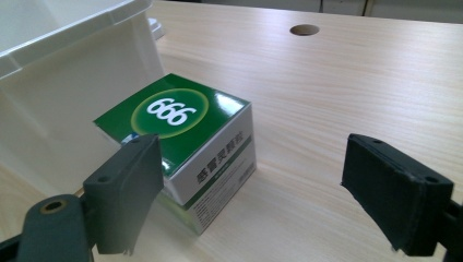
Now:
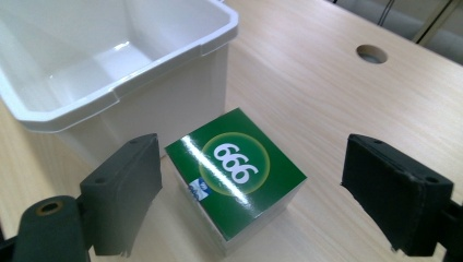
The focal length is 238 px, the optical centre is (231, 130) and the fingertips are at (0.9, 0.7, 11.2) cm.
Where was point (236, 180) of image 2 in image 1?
[172, 123]
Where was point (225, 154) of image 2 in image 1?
[159, 107]
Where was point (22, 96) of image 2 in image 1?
out of view
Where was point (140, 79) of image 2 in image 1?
[43, 45]
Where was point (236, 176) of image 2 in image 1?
[172, 120]
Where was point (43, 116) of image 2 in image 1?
out of view
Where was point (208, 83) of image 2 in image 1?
[135, 59]
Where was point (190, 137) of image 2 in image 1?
[120, 105]
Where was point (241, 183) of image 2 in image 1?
[178, 124]
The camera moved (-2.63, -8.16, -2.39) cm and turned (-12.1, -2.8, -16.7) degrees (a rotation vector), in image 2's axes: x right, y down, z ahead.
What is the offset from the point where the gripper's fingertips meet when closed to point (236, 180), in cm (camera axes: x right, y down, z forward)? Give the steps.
Same point in image 1: (172, 123)
Lens distortion: small
Corrected for the turn = (172, 123) rotated by (12.1, 2.8, 16.7) degrees = (194, 57)
Shift in y = 57 - 180 = -123 px
Pixels from centre = 57 - 130 = -73 px
Depth = (focal length · move down - pixels from centre · move ahead) / shift = (238 · (-8.16) - (-73) · (-2.39)) / (-123) = (-1942.08 - 174.47) / (-123) = -2116.55 / (-123) = 17.2 cm
Right of the camera = (x - centre x) · depth / focal length = (236 - 231) · 17.2 / 238 = 0.4 cm
Down from the camera = (y - centre y) · depth / focal length = (180 - 130) · 17.2 / 238 = 3.6 cm
Offset = (right, down, depth) - fingertips = (0.4, 3.6, 17.2) - (0.9, 0.7, 11.2) = (-0.5, 2.9, 6.0) cm
Between the fingers? no
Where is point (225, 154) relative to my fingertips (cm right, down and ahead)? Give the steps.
Same point in image 1: (159, 107)
Lens distortion: small
Corrected for the turn = (159, 107) rotated by (12.1, 2.8, 16.7) degrees = (185, 36)
Shift in y = 36 - 154 = -118 px
Pixels from centre = 36 - 130 = -94 px
Depth = (focal length · move down - pixels from centre · move ahead) / shift = (238 · (-8.16) - (-94) · (-2.39)) / (-118) = (-1942.08 - 224.66) / (-118) = -2166.74 / (-118) = 18.4 cm
Right of the camera = (x - centre x) · depth / focal length = (225 - 231) · 18.4 / 238 = -0.5 cm
Down from the camera = (y - centre y) · depth / focal length = (154 - 130) · 18.4 / 238 = 1.9 cm
Offset = (right, down, depth) - fingertips = (-0.5, 1.9, 18.4) - (0.9, 0.7, 11.2) = (-1.4, 1.2, 7.2) cm
Between the fingers? no
